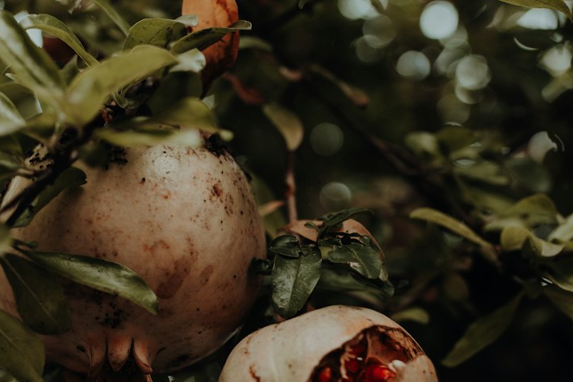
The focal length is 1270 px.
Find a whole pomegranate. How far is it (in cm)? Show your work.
Position in the image: (157, 244)
Opposite edges: (61, 364), (234, 161)
Size in pixels = √((234 − 61)² + (364 − 161)²) = 267 px
Real size ≈ 9.2 cm
Depth = focal length × real size / size in pixels = 1270 × 9.2 / 267 = 43.8 cm
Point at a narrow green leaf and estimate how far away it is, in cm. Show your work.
Position in the image: (100, 276)
Opposite edges: (28, 250), (157, 298)
Size in pixels = √((157 − 28)² + (298 − 250)²) = 138 px
Real size ≈ 4.3 cm
Depth = focal length × real size / size in pixels = 1270 × 4.3 / 138 = 39.6 cm
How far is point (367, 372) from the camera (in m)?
0.43
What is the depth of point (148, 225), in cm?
42.6
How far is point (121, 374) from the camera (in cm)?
45.5
